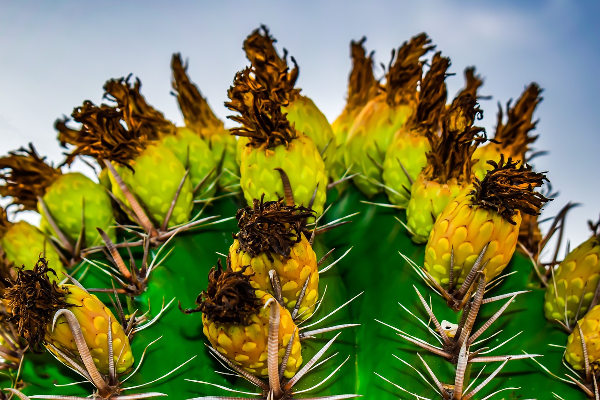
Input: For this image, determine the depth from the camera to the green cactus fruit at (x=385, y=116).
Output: About 35.6 centimeters.
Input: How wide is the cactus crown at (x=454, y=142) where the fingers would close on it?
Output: About 2.1 centimeters.
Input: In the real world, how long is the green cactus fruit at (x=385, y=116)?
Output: About 7.5 centimeters.
